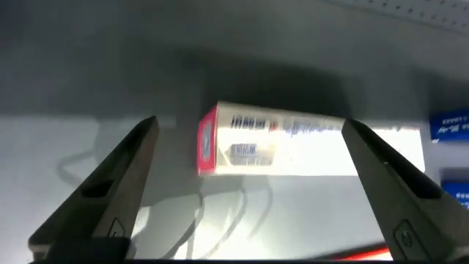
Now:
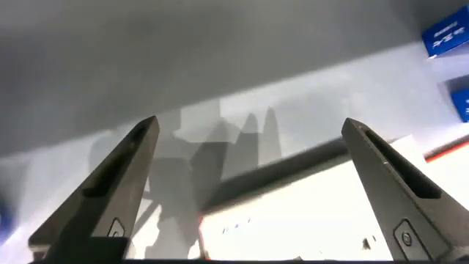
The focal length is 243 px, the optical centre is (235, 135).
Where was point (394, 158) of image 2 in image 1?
on the gripper
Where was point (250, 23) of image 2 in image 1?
[276, 51]
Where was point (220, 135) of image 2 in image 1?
hidden
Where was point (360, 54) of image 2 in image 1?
[372, 118]
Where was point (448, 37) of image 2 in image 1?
[456, 128]
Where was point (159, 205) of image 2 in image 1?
hidden
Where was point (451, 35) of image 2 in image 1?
[458, 127]
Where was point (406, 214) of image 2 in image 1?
on the gripper
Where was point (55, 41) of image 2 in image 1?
out of view
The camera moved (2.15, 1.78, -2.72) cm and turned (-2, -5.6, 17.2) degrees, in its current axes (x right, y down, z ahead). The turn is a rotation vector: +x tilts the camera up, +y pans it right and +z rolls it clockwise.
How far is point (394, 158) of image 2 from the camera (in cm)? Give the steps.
In image 1: it moves with the camera, so can't triangulate
Estimated depth ≈ 9.7 cm
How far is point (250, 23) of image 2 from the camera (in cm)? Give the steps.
In image 1: (276, 51)
Lens distortion: small
Corrected for the turn = (276, 51) rotated by (2, 5.6, -17.2) degrees = (272, 28)
Disparity in x = 272 - 250 = 22 px
Pixels from centre = 272 - 235 = 37 px
Depth = (focal length · move right - pixels from centre · move ahead) / disparity = (243 · 2.15 - 37 · (-2.72)) / 22 = (522.45 - (-100.64)) / 22 = 623.09 / 22 = 28.3 cm
